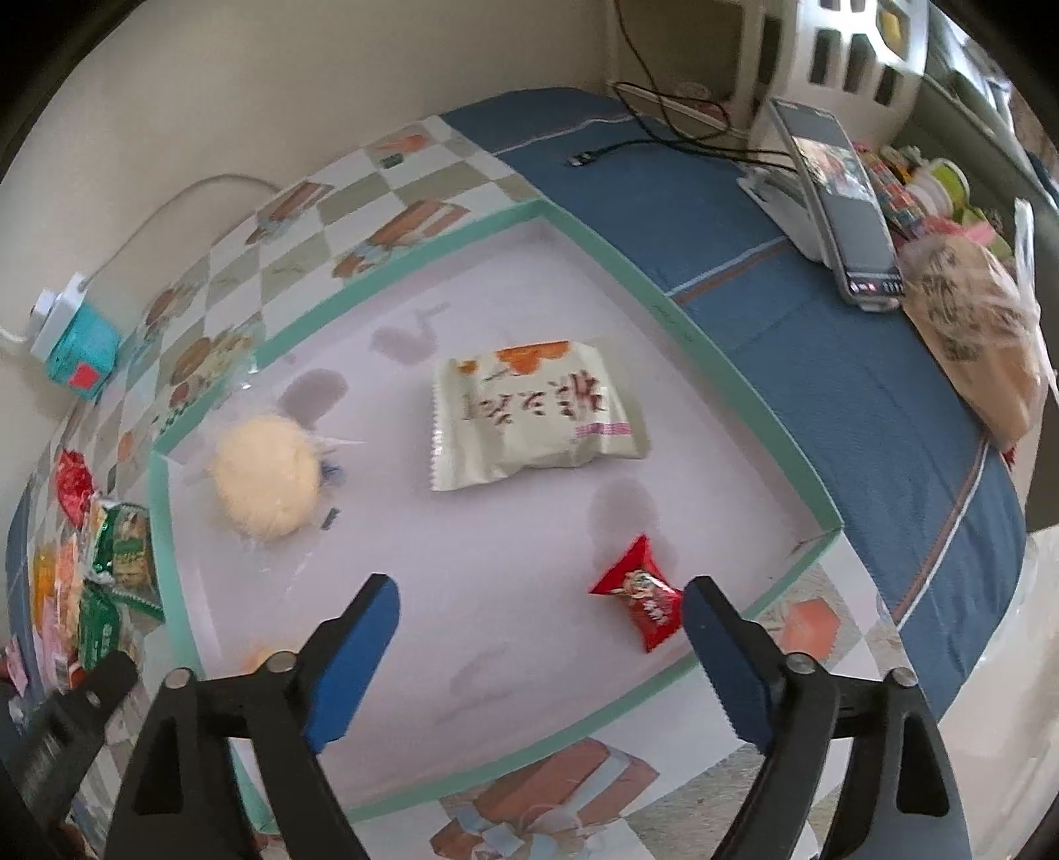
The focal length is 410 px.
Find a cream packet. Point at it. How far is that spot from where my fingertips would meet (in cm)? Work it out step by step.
Where the fingertips would meet: pixel (539, 578), depth ~ 12.9 cm
Cream packet: pixel (533, 414), depth ~ 15.9 cm
Ahead = object depth - fingertip depth = 15.9 - 12.9 = 3.0 cm
Right of the fingertips ~ -0.2 cm
Down from the fingertips ~ -5.7 cm
Straight-line distance = sqrt(ahead**2 + right**2 + down**2) = sqrt(3.0**2 + (-0.2)**2 + (-5.7)**2) = 6.4 cm
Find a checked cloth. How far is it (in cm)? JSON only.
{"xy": [219, 278], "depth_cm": 26.7}
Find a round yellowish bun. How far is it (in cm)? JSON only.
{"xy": [265, 483], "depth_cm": 14.6}
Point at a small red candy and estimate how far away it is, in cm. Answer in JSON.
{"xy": [641, 596], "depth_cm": 13.4}
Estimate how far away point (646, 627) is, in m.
0.14
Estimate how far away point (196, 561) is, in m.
0.17
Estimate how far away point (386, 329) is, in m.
0.21
